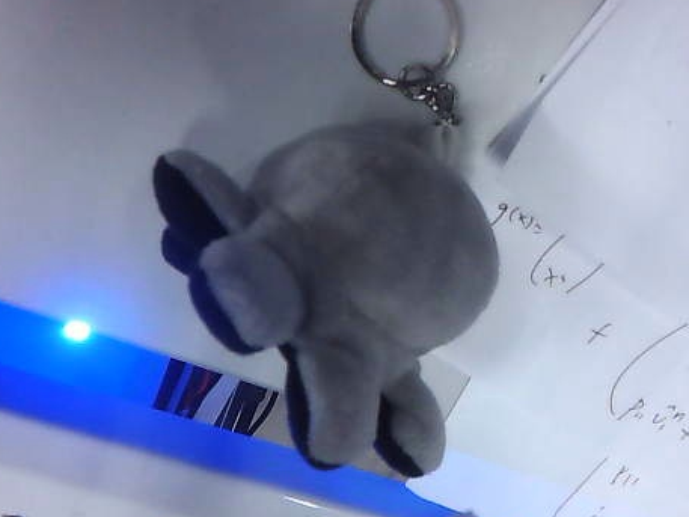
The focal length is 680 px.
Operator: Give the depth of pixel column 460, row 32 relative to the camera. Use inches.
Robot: around 6.4 in
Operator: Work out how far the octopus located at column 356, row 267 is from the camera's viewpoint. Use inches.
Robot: around 5.0 in
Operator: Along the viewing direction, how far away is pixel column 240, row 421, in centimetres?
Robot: around 23.6 cm
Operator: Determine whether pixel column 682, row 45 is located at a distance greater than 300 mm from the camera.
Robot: no
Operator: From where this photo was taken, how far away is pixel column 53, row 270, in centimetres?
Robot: around 19.4 cm
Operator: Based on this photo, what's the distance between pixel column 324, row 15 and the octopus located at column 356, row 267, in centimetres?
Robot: around 6.8 cm
